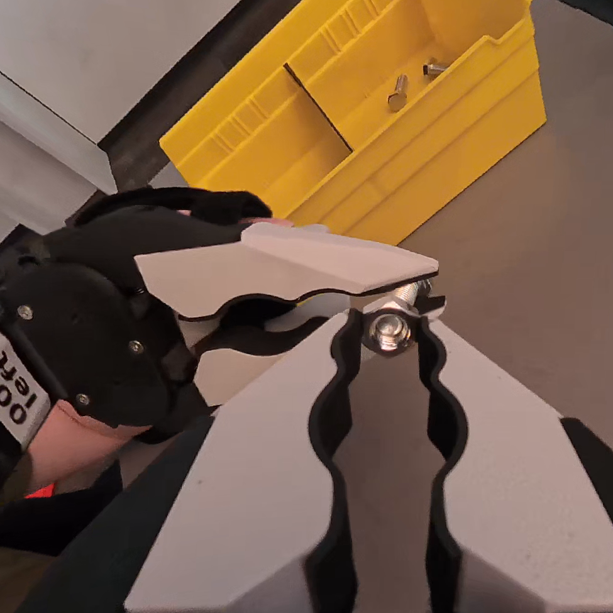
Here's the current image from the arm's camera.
Operator: Okay, the yellow bin at pixel <368, 95> versus the point at <378, 319>: which one's closer to the camera?
Robot: point at <378, 319>
Operator: Please compare the point at <425, 593> and the point at <281, 514> and say which is nearer to the camera.
Robot: point at <281, 514>
Operator: Find the distance between the point at <184, 329> and the camera. Use inches.
Robot: 8.7
Operator: closer one? the point at <320, 380> / the point at <25, 285>
Robot: point at <320, 380>
Operator: The point at <170, 424> is how far from the camera (inches)?
Robot: 8.7
